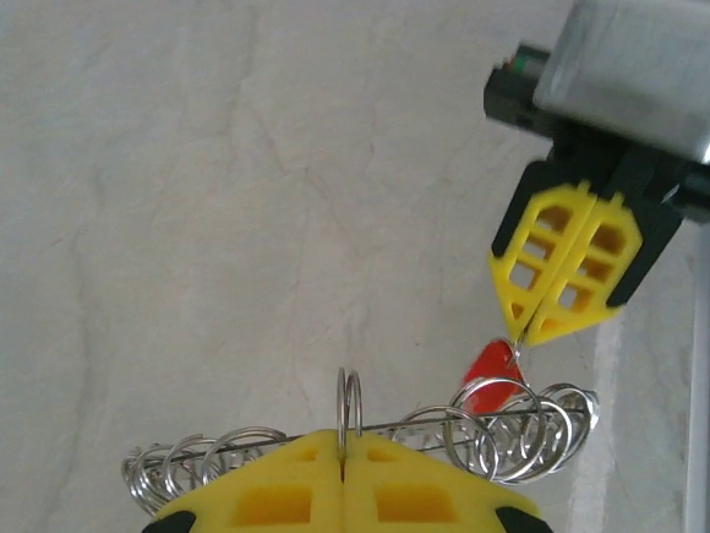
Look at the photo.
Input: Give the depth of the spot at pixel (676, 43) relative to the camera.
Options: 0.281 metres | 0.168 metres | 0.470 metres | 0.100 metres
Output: 0.100 metres
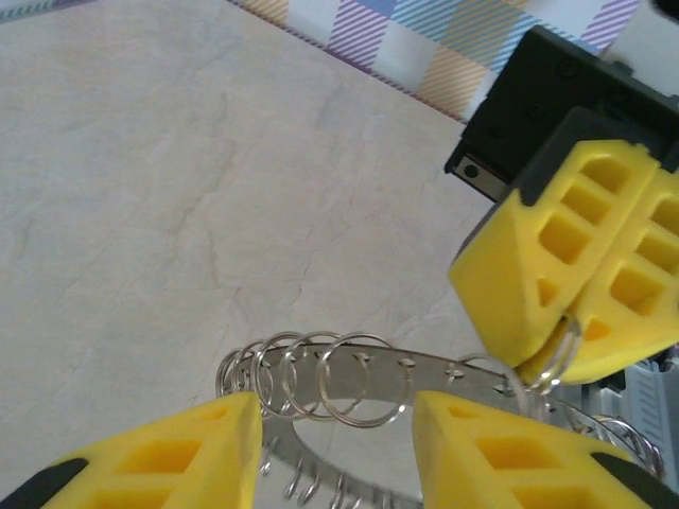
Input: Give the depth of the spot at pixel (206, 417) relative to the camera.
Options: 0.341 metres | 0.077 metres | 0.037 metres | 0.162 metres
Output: 0.077 metres
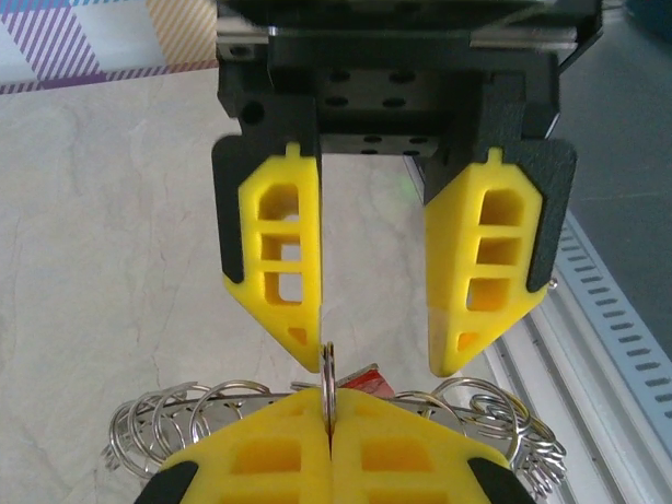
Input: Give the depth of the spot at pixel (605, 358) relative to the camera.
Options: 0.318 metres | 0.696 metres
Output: 0.318 metres
